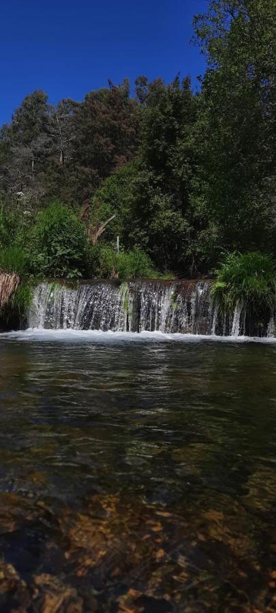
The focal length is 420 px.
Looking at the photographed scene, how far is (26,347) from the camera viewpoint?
7.56 metres

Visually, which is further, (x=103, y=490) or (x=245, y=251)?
(x=245, y=251)

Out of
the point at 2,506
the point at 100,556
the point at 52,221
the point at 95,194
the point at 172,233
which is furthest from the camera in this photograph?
the point at 95,194

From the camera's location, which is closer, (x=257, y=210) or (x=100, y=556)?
(x=100, y=556)

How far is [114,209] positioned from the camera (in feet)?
84.4

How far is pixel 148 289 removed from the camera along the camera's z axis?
37.5 ft

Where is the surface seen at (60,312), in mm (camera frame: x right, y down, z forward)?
(-2102, 177, 11539)

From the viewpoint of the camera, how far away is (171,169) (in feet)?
63.2

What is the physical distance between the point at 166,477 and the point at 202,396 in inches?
71.8

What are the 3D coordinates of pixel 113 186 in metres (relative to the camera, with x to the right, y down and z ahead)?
(-1.56, -7.61, 26.89)

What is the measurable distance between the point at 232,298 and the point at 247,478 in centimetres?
845

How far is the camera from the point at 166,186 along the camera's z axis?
19531mm

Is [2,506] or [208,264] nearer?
[2,506]

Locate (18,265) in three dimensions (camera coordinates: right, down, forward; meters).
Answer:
(-3.26, -1.12, 11.49)

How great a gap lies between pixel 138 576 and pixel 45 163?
169 ft

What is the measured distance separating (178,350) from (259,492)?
5293mm

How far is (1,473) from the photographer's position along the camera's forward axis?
226 cm

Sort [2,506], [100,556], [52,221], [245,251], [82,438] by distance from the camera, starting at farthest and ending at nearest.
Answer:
[245,251] > [52,221] > [82,438] > [2,506] > [100,556]

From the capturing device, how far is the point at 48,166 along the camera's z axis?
4744cm

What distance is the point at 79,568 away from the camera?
5.18 ft

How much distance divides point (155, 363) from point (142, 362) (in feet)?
0.59

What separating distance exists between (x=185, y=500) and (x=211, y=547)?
0.36 meters

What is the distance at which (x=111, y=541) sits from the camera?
1729 millimetres
